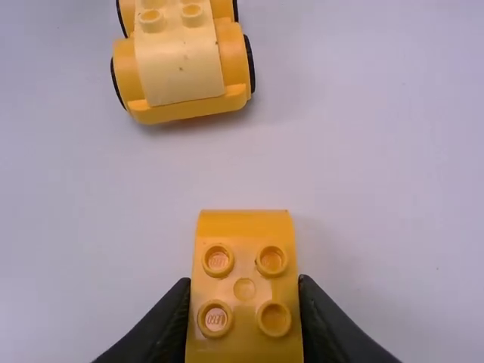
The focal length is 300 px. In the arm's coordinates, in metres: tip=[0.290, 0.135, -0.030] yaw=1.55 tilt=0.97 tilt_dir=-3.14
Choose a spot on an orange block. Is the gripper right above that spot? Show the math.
Orange block: at (243, 228)
Spot straight below the gripper: (245, 293)
Error right in the picture ≈ 0.001 m
Error up in the picture ≈ 0.017 m
Picture right, in the arm's axes = (cos(yaw), sin(yaw)) = (cos(1.55), sin(1.55)) = (0.021, 1.000)
Picture up, in the arm's axes = (-sin(yaw), cos(yaw)) = (-1.000, 0.021)
Move = error right × picture right + error up × picture up = 0.001 × (0.021, 1.000) + 0.017 × (-1.000, 0.021) = (-0.017, 0.001) m
Target = tip + move = (0.290, 0.135) + (-0.017, 0.001) = (0.273, 0.136) m
Distance to move = √((-0.017)² + 0.001²) = 0.017 m
Lined up (within 0.02 m)? 0.017 < 0.02, so yes
